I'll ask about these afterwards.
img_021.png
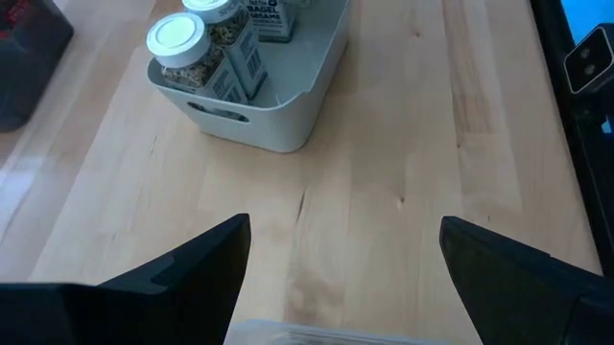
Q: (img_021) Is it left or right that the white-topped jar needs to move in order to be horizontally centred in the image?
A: right
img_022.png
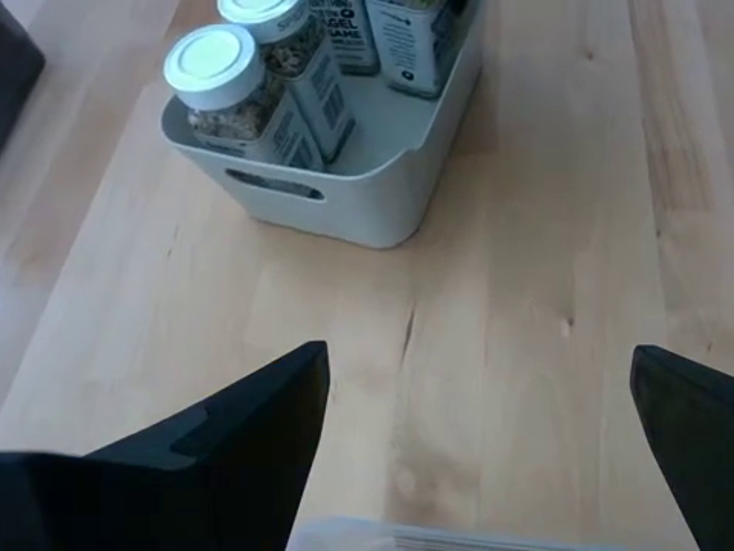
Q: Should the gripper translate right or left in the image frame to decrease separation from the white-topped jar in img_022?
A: left
